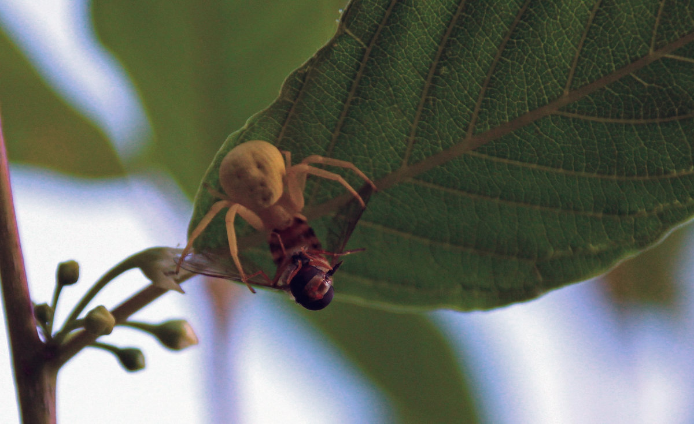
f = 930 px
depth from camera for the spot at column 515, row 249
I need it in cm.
6.7
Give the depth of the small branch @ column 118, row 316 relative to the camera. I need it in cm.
6.0
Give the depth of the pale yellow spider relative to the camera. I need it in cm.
6.9
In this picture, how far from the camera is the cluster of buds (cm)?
5.6
